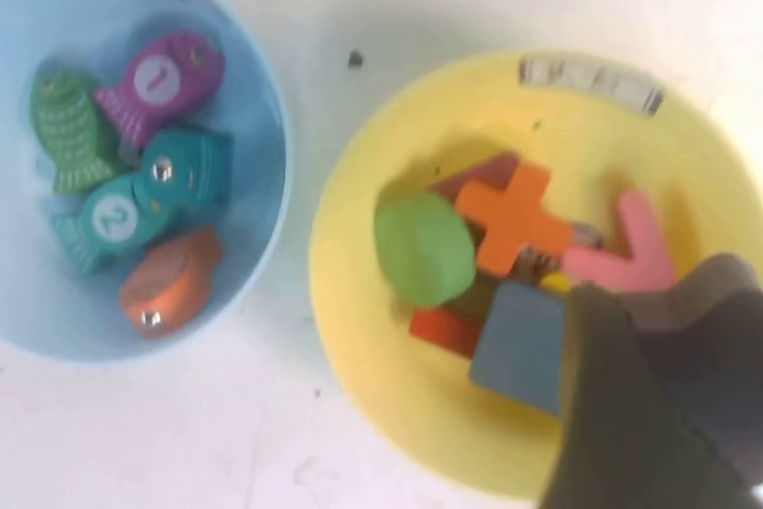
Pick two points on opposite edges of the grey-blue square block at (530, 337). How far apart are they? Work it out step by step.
Physical span: about 3.1 cm
Edges: (512, 398), (544, 291)
Apparent span = sqrt((544 - 512)^2 + (398 - 291)^2) = 112 px
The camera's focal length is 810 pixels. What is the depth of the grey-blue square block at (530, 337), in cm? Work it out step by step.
Distance from the camera = focal length * physical span / apparent span = 810 * 3.1 / 112 = 22.4 cm
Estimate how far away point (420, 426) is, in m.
0.224
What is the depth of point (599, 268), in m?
0.238
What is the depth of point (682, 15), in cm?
25.0
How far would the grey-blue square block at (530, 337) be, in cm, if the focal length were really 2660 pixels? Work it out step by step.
Distance from the camera = focal length * physical span / apparent span = 2660 * 3.1 / 112 = 73.6 cm
